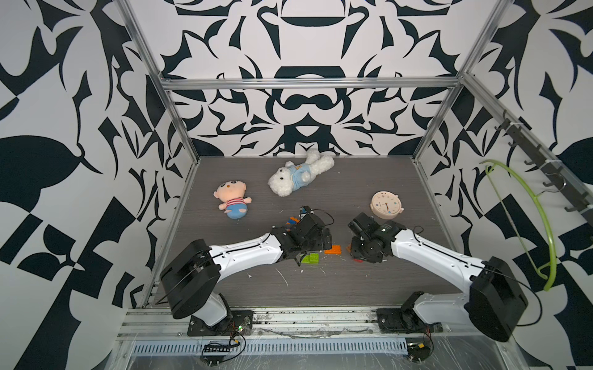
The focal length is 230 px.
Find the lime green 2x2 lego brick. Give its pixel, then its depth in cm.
(313, 256), 86.8 cm
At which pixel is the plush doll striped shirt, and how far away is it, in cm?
(233, 192), 99.0 cm
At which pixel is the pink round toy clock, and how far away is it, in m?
(384, 203), 1.024 m
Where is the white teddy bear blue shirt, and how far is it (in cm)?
(287, 179), 102.4 cm
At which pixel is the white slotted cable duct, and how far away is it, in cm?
(188, 347), 71.2 cm
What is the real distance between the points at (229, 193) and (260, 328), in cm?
50.9
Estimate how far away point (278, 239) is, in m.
0.595
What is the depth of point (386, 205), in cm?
101.5
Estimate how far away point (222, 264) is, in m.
0.456
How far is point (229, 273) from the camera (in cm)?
48.2
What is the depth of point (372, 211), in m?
1.019
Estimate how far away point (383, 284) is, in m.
0.839
